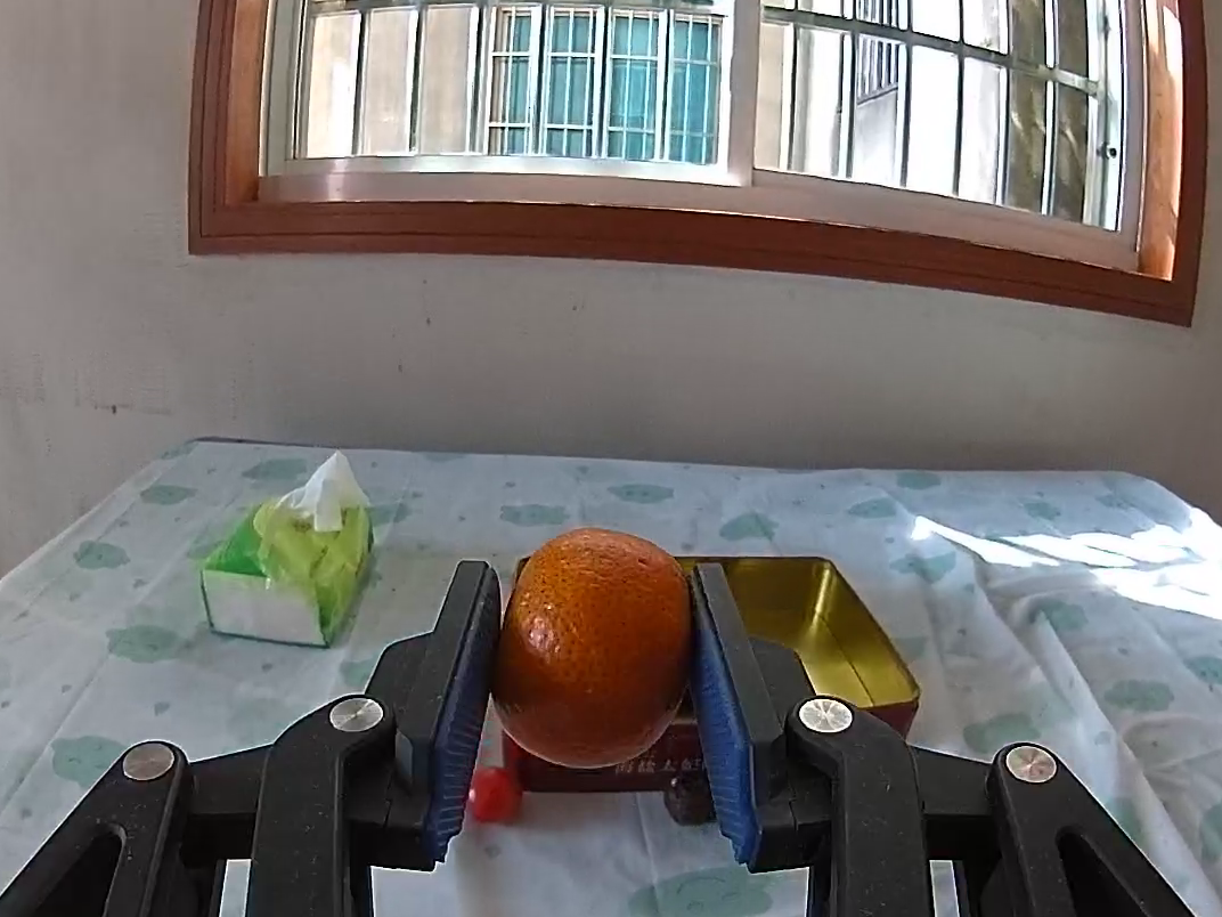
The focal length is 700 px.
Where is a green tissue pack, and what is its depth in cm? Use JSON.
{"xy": [283, 575], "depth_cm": 42.7}
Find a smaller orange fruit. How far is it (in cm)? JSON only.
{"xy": [593, 652], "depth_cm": 9.8}
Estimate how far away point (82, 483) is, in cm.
100.0
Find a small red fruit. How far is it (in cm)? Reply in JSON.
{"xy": [491, 786], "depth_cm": 30.8}
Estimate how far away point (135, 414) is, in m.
0.958
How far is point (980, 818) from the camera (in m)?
0.061
